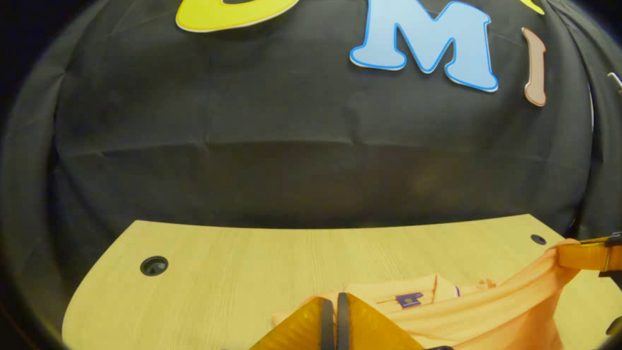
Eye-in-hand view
Q: Which one is deeper in the image, pixel 252,193 or pixel 202,232?
[A] pixel 252,193 [B] pixel 202,232
A: A
Q: How far is pixel 188,188 from where the picture was taken?
[A] 715 mm [B] 476 mm
A: B
Q: How far does the camera sit from pixel 147,225?
[A] 654 mm [B] 412 mm
A: B
Q: Camera-to-pixel 239,236 range?
[A] 878 mm [B] 191 mm [C] 410 mm [D] 89 mm
A: C
Q: Depth reading at pixel 310,47?
[A] 407 mm [B] 650 mm
A: A
Q: Distance of pixel 240,256 from camera < 300 mm?
[A] No [B] Yes
A: A
Q: Report the point-to-point distance between pixel 310,47 and pixel 202,232.
[A] 327 mm [B] 221 mm [C] 482 mm
A: C
